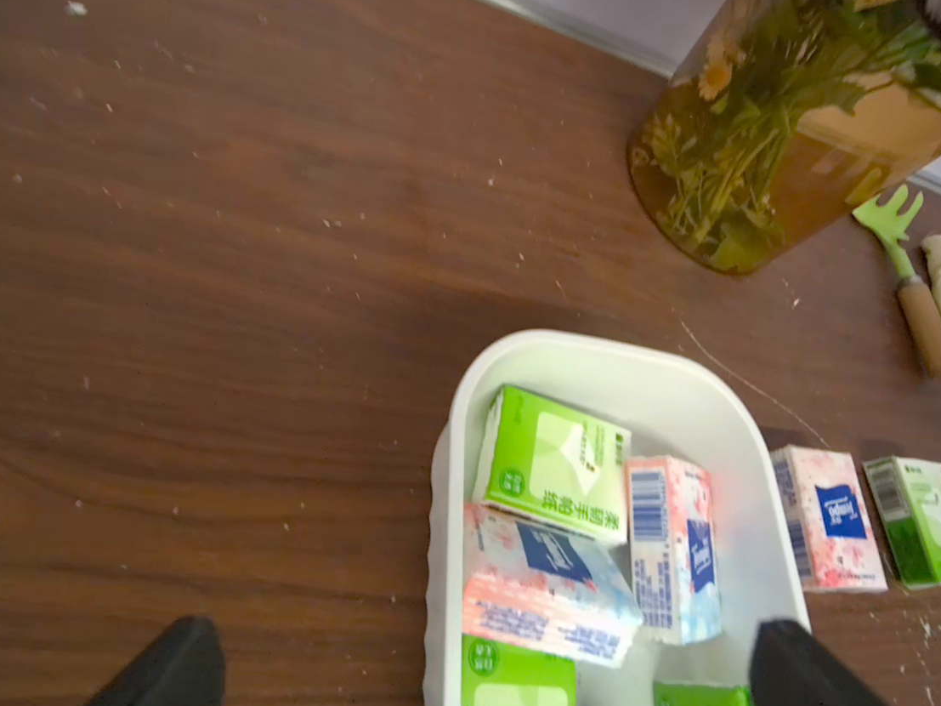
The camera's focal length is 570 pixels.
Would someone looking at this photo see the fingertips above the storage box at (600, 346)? no
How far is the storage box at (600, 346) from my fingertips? 18.3 cm
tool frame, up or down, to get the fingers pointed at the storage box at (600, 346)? down
